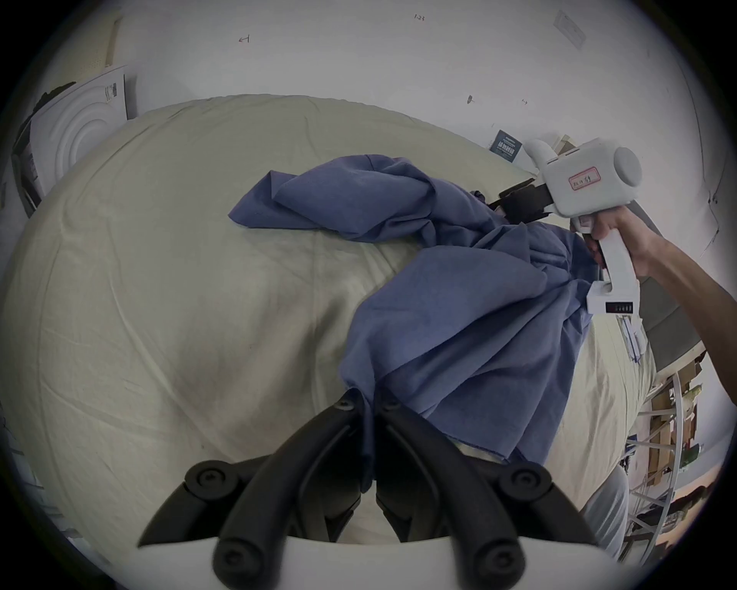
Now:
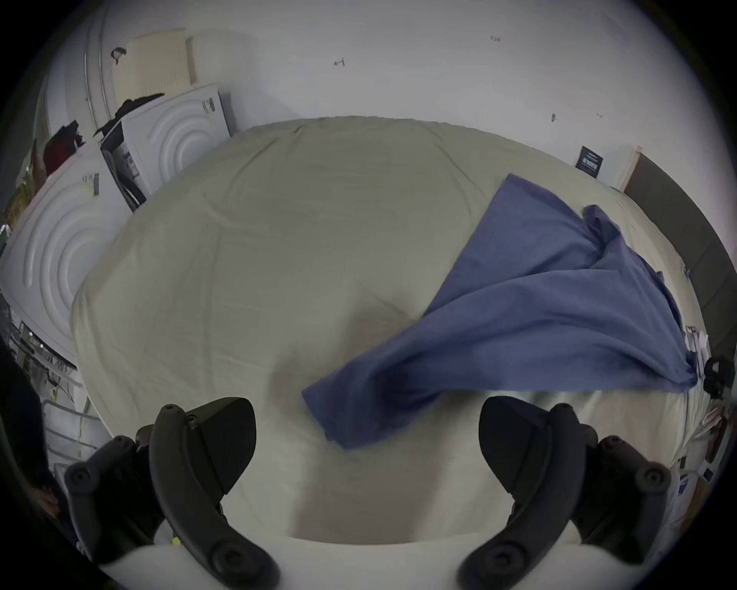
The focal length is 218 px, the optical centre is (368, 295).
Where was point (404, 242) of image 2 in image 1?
[183, 286]
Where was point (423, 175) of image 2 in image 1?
[267, 161]
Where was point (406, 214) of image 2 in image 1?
[208, 229]
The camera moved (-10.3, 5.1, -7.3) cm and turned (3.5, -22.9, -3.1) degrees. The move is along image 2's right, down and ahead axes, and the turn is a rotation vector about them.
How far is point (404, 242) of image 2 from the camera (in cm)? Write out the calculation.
In image 1: (183, 286)
Lens distortion: too large to triangulate
Depth by eye ≈ 21.8 cm
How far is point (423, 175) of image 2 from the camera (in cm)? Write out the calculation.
In image 1: (267, 161)
Lens distortion: too large to triangulate
Depth by eye ≈ 30.3 cm
